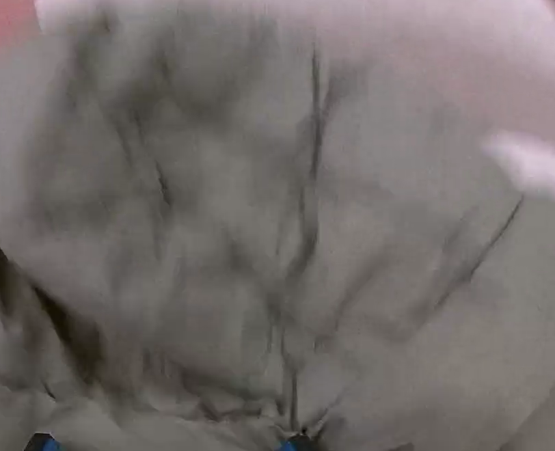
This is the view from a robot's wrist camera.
Question: Please tell me the depth of point column 225, row 334 as seen from the camera. Use meters.
Answer: around 0.129m

Question: Tell me the distance between the camera and point column 485, row 108. Use meters.
Answer: around 0.439m

Question: Work out how far point column 79, row 449 is from the camera's viewpoint. Use meters.
Answer: around 0.107m

Question: Point column 241, row 400 and point column 281, row 1: which is further from the camera?
Answer: point column 281, row 1

Question: Note to self: check how much farther point column 327, row 9 is from the camera than point column 46, row 379. Use meters.
Answer: around 0.243m

Question: How far off is point column 79, row 449 from point column 327, row 9? Use meters.
Answer: around 0.393m

